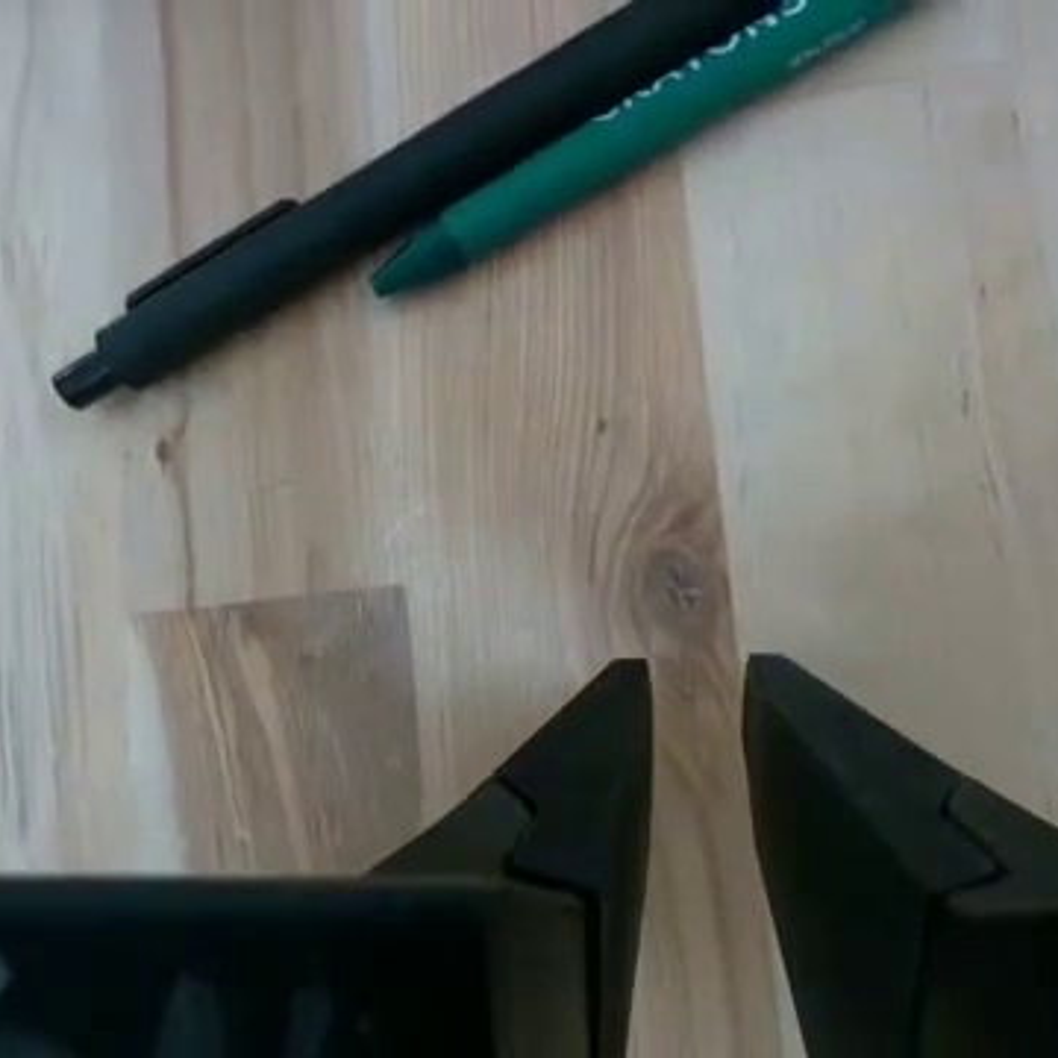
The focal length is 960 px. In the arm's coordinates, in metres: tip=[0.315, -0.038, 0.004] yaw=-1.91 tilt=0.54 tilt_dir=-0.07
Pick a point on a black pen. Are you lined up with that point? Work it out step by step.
Black pen: pixel (304, 239)
Spot straight below the gripper: (710, 703)
Offset right in the image ≈ -0.053 m
Offset up in the image ≈ 0.063 m
Image right, in the arm's axes = (cos(yaw), sin(yaw)) = (cos(-1.91), sin(-1.91)) = (-0.333, -0.943)
Image up, in the arm's axes = (-sin(yaw), cos(yaw)) = (0.943, -0.333)
Move = offset right · image right + offset up · image up = -0.053 · (-0.333, -0.943) + 0.063 · (0.943, -0.333) = (0.077, 0.029) m
Goal = tip + move = (0.315, -0.038) + (0.077, 0.029) = (0.392, -0.009) m
Length of the move = √(0.077² + 0.029²) = 0.082 m
Lined up (within 0.02 m)? 0.082 ≥ 0.02, so no
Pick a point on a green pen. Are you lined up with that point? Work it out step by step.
Green pen: pixel (603, 151)
Spot straight below the gripper: (710, 703)
Offset right in the image ≈ -0.011 m
Offset up in the image ≈ 0.071 m
Image right, in the arm's axes = (cos(yaw), sin(yaw)) = (cos(-1.91), sin(-1.91)) = (-0.333, -0.943)
Image up, in the arm's axes = (-sin(yaw), cos(yaw)) = (0.943, -0.333)
Move = offset right · image right + offset up · image up = -0.011 · (-0.333, -0.943) + 0.071 · (0.943, -0.333) = (0.071, -0.013) m
Goal = tip + move = (0.315, -0.038) + (0.071, -0.013) = (0.386, -0.051) m
Length of the move = √(0.071² + (-0.013)²) = 0.072 m
Lined up (within 0.02 m)? 0.072 ≥ 0.02, so no
